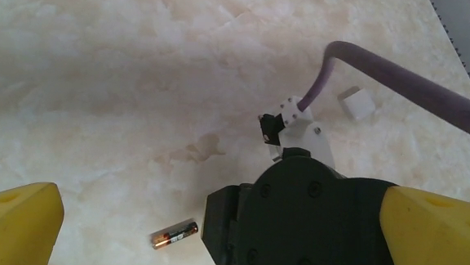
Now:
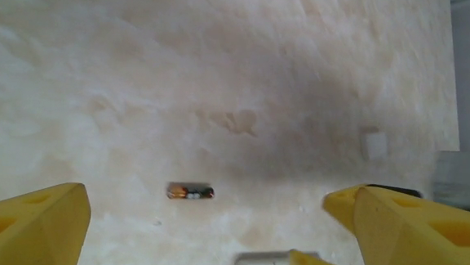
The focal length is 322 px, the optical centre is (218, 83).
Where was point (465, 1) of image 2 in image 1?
out of view
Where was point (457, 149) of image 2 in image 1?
[459, 65]
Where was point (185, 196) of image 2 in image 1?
[169, 241]
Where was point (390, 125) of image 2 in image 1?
[370, 77]
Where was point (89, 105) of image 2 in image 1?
hidden
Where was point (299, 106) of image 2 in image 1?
[260, 106]
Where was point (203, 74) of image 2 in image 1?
[148, 122]
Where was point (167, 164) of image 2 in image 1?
[143, 219]
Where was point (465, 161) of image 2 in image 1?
moved
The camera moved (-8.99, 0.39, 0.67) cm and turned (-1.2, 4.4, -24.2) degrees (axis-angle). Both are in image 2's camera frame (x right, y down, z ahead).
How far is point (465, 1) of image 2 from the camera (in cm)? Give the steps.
In image 1: out of view, so can't triangulate
Depth: about 79.5 cm
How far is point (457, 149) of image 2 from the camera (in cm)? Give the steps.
In image 1: (459, 65)
Lens distortion: small
Without the rotation = (459, 65) rotated by (1.2, -4.4, 24.2) degrees = (411, 150)
Parallax in x = 411 - 457 = -46 px
Pixels from centre = 411 - 218 = 193 px
Depth = (focal length * move right - pixels from centre * move ahead) / parallax = (322 * (-8.99) - 193 * 0.67) / (-46) = (-2894.78 - 129.31) / (-46) = -3024.09 / (-46) = 65.7 cm
